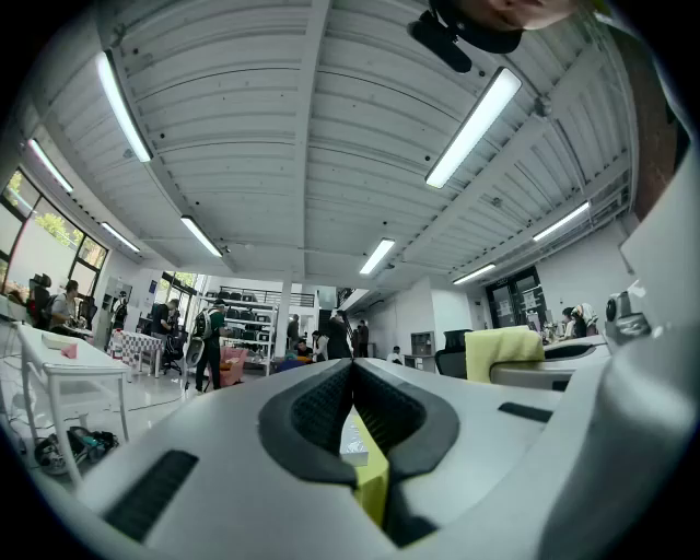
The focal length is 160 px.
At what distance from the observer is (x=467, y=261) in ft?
11.912

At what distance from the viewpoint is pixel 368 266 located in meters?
3.022

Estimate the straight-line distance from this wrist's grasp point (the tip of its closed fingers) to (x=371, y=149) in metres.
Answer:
1.902

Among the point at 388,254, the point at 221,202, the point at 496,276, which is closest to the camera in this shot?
the point at 221,202

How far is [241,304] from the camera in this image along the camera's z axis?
345.0 cm

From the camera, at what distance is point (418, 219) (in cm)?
236.9

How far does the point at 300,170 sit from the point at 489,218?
2.914 metres

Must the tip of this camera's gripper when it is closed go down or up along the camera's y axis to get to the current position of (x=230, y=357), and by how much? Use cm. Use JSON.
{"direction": "down", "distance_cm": 151.5}

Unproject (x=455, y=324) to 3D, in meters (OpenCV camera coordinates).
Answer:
(2.805, 1.200, 3.838)

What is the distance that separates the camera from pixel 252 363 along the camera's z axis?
9.653ft

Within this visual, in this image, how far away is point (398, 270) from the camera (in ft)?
13.288

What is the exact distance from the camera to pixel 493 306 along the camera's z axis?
4.285 m

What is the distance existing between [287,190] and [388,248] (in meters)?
1.640

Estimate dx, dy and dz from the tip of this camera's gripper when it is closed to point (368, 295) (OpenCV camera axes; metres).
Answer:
(0.632, 0.523, 5.446)

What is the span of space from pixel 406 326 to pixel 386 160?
4.476 meters

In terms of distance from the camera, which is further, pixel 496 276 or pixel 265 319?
pixel 496 276

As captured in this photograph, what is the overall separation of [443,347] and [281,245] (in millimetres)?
4282

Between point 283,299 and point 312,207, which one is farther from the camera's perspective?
point 283,299

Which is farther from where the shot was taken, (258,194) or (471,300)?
(471,300)

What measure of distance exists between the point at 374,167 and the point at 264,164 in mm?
1244

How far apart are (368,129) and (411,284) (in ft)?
14.097

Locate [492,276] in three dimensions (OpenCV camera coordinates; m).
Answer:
(4.293, -0.084, 4.025)

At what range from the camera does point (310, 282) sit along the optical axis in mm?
4414

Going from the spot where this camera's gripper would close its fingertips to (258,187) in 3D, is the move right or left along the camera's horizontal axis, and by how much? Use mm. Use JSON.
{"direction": "left", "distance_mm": 1166}

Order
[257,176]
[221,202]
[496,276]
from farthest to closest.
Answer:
[496,276] → [221,202] → [257,176]

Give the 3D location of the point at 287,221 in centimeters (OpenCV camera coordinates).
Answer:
(-98.5, -91.5, 245.1)

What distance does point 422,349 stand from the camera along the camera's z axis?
388.3 cm
